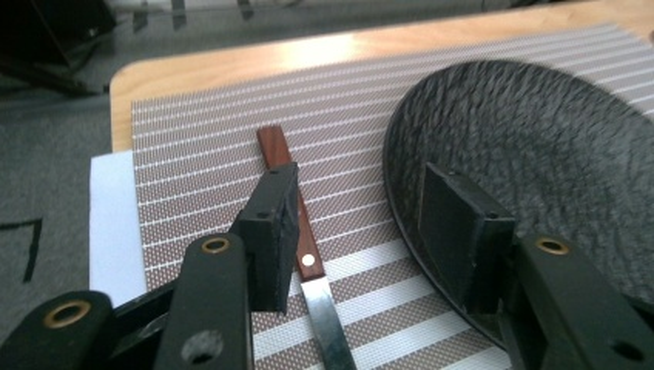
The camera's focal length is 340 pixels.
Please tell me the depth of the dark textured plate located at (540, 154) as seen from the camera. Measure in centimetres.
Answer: About 22 cm
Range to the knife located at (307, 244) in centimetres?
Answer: About 18 cm
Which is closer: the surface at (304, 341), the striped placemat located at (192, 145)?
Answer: The surface at (304, 341)
